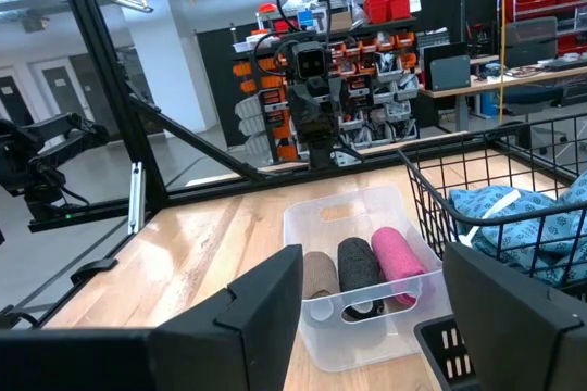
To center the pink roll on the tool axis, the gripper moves 4.9 centimetres to the right and 12.6 centimetres down.
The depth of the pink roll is 34.9 centimetres.
